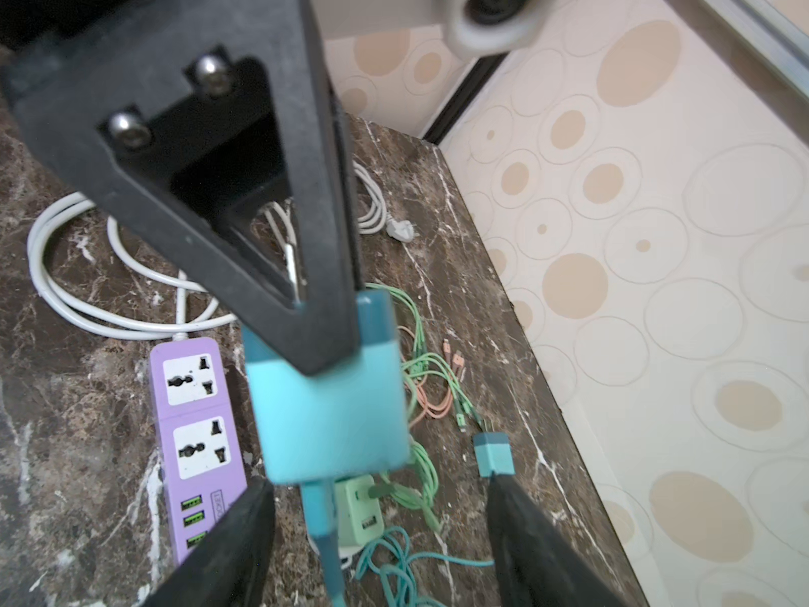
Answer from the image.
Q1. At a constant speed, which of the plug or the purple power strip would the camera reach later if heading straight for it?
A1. The purple power strip.

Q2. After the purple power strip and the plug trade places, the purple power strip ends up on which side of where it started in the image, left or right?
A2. Right.

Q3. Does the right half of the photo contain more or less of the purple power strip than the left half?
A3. Less.

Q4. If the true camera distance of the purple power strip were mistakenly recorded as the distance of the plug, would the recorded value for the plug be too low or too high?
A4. Too high.

